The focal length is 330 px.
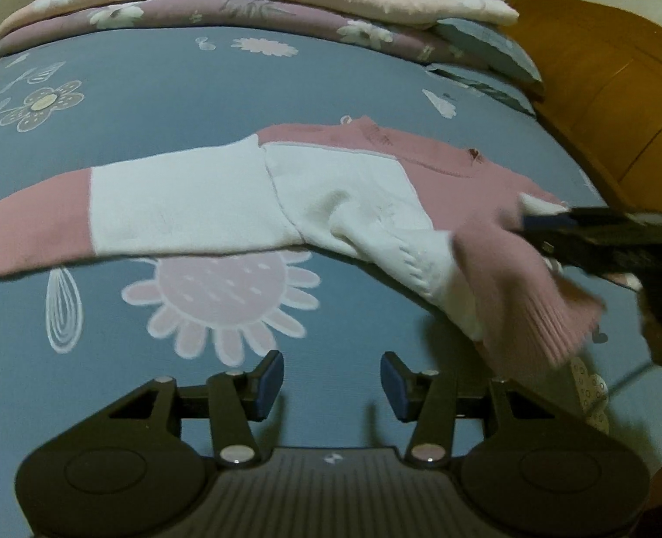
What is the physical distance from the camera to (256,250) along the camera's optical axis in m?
0.253

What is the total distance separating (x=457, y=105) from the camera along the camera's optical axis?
0.638m

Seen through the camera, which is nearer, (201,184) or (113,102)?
(201,184)

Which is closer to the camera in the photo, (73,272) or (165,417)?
(165,417)

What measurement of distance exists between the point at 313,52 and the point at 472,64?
1.850 ft

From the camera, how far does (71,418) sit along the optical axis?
5.43 inches

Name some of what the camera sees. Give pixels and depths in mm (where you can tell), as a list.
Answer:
- sweater (232, 196): 268 mm
- wooden headboard (606, 88)
- bed (171, 101): 364 mm

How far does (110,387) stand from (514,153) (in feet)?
2.391

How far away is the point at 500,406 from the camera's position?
75mm

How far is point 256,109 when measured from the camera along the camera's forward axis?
38.8 cm

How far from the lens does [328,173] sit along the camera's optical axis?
1.043 feet

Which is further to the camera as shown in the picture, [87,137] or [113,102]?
[113,102]

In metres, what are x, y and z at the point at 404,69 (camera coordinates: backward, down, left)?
(-0.725, -0.527, -0.190)

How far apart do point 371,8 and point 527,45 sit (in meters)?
0.725

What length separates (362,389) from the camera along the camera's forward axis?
204mm

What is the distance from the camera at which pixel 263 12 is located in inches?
26.59

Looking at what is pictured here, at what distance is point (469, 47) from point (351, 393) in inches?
41.56

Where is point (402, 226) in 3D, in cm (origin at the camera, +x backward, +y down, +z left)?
(-29.3, -3.9, -6.6)
